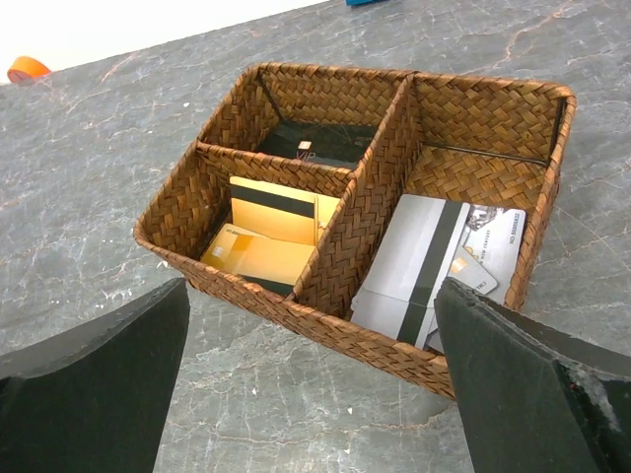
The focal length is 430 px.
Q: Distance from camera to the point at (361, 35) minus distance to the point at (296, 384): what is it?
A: 7.1 inches
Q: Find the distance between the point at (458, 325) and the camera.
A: 4.9 inches
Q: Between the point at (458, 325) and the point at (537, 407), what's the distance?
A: 1.8 inches
